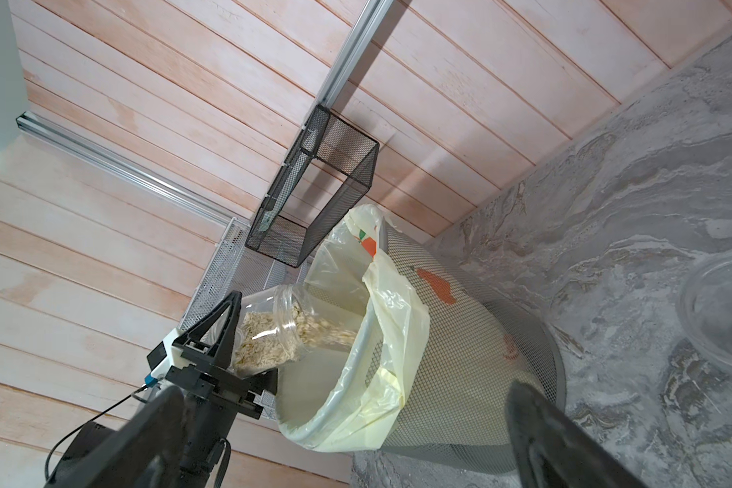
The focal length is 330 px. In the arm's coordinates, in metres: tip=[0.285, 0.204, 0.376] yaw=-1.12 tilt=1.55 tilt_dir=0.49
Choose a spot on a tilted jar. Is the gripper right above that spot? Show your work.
Tilted jar: at (286, 330)
Spot straight below the gripper: right of the image
Offset right in the image ≈ -0.194 m
Offset up in the image ≈ 0.195 m
Image right, in the arm's axes = (cos(yaw), sin(yaw)) = (cos(-1.12), sin(-1.12)) = (0.436, -0.900)
Image up, in the arm's axes = (-sin(yaw), cos(yaw)) = (0.900, 0.436)
Move = offset right × image right + offset up × image up = -0.194 × (0.436, -0.900) + 0.195 × (0.900, 0.436) = (0.091, 0.260) m
Goal = tip + move = (0.285, 0.204) + (0.091, 0.260) = (0.376, 0.464) m
Distance to move = √(0.091² + 0.260²) = 0.275 m
Lined up (within 0.02 m)? 0.275 ≥ 0.02, so no
